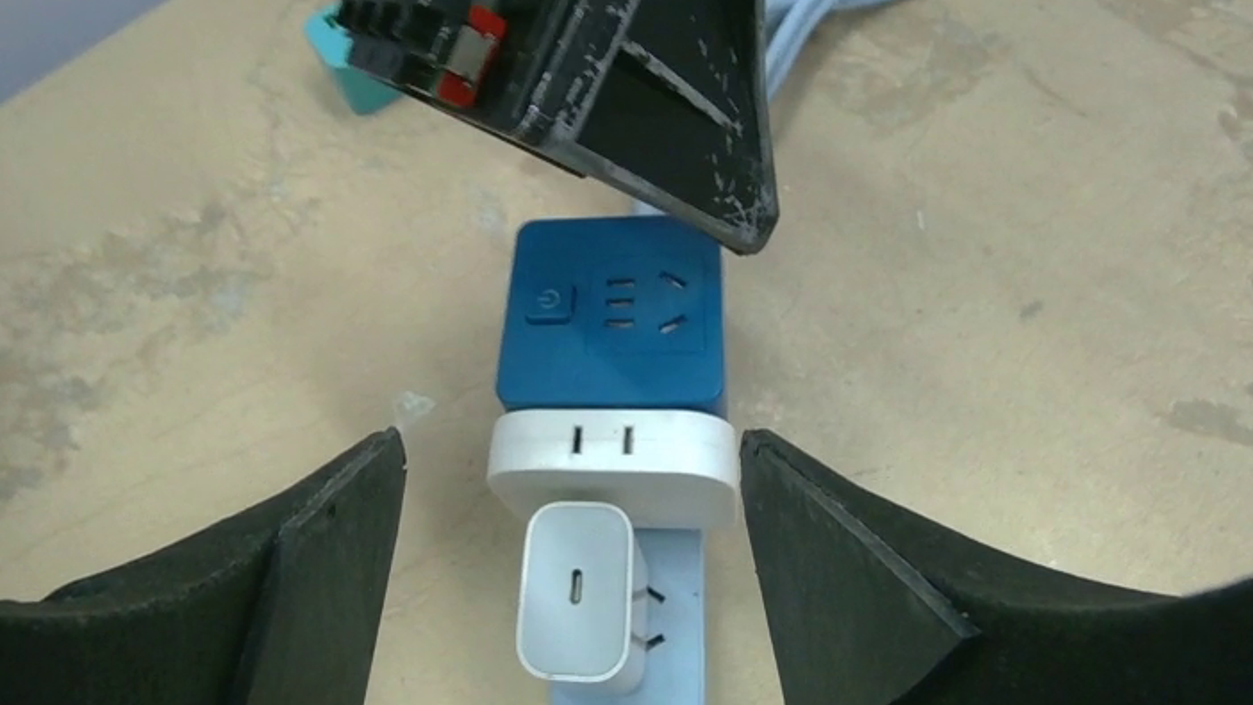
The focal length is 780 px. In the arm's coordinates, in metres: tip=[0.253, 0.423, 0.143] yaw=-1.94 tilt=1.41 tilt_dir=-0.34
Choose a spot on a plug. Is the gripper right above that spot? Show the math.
Plug: pixel (580, 627)
Where the gripper would land: (610, 540)
Error right in the picture: about -0.008 m
Error up in the picture: about -0.020 m
Picture right, in the arm's axes = (cos(yaw), sin(yaw)) = (cos(-1.94), sin(-1.94)) = (-0.361, -0.933)
Picture up, in the arm's axes = (-sin(yaw), cos(yaw)) = (0.933, -0.361)
Move = error right * picture right + error up * picture up = -0.008 * (-0.361, -0.933) + (-0.020) * (0.933, -0.361) = (-0.016, 0.015) m
Target = tip + move = (0.253, 0.423) + (-0.016, 0.015) = (0.237, 0.438) m
Distance to move = sqrt((-0.016)^2 + 0.015^2) = 0.022 m
Lined up (within 0.02 m)? 0.022 >= 0.02, so no
